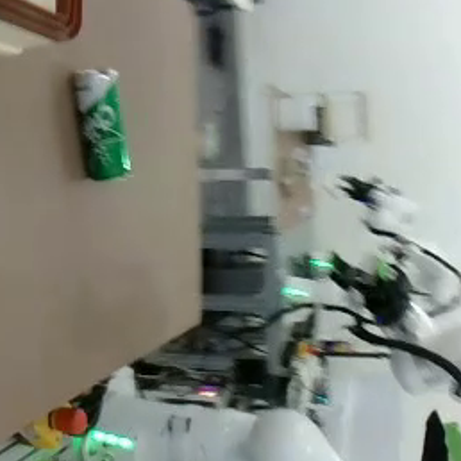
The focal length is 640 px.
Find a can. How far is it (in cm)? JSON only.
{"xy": [95, 86], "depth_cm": 72.1}
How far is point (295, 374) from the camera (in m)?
3.066
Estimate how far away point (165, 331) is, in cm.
106.5
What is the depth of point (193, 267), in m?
1.189
